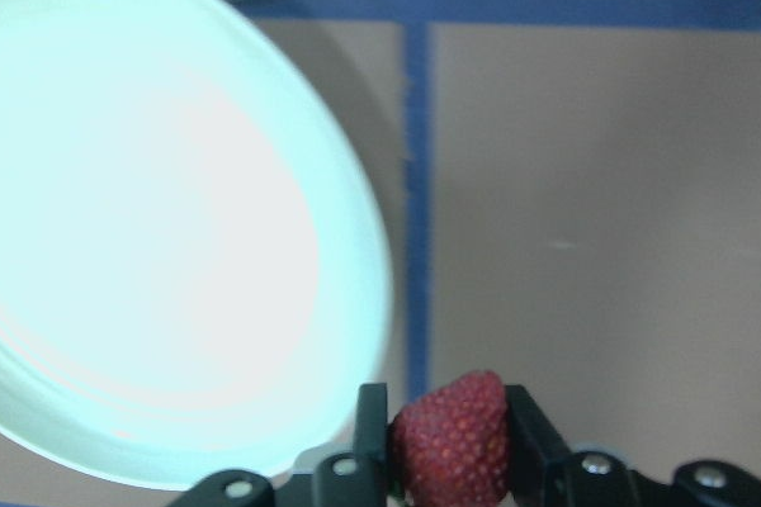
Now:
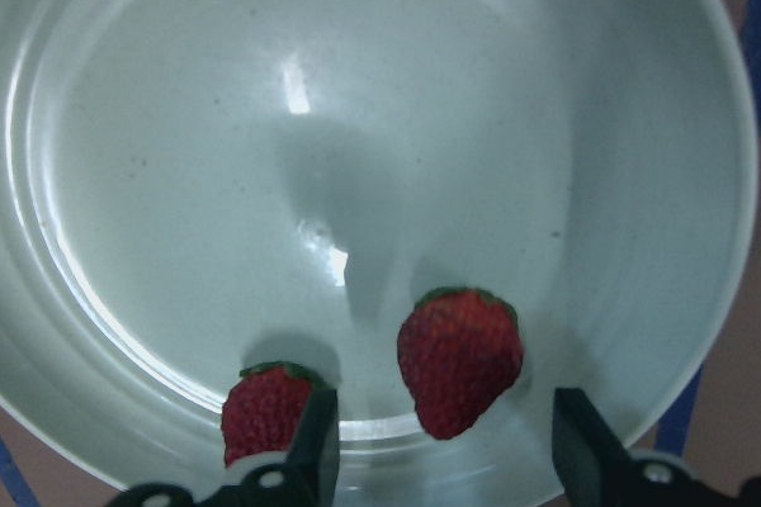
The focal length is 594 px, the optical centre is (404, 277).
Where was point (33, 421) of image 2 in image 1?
out of view
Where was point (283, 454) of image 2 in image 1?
on the gripper
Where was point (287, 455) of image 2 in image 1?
on the gripper
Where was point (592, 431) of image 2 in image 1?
on the gripper
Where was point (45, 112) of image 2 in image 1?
out of view
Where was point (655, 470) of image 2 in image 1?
on the gripper
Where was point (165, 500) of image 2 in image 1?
on the gripper
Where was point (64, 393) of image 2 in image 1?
out of view
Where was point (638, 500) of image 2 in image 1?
on the gripper
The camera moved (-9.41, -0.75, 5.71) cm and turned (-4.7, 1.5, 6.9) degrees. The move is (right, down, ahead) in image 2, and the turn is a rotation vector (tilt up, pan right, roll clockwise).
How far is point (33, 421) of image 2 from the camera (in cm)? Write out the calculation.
In image 1: out of view, so can't triangulate
Estimated depth ≈ 16.7 cm
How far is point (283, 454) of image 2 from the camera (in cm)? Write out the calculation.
In image 1: it moves with the camera, so can't triangulate
Estimated depth ≈ 12.5 cm
